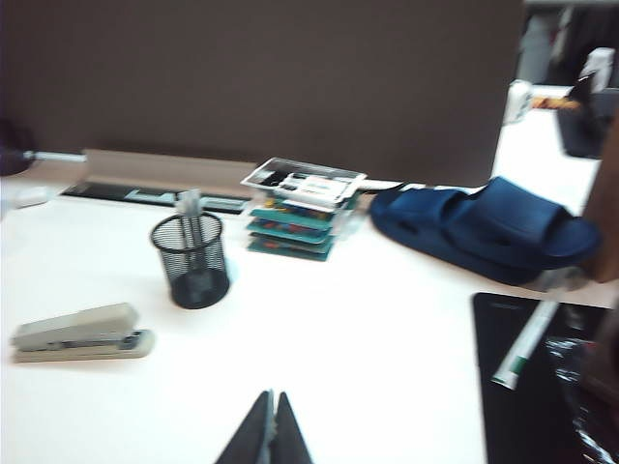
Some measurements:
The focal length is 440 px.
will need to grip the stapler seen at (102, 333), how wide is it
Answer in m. about 0.056 meters
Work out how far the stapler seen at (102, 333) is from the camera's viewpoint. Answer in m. about 0.500 meters
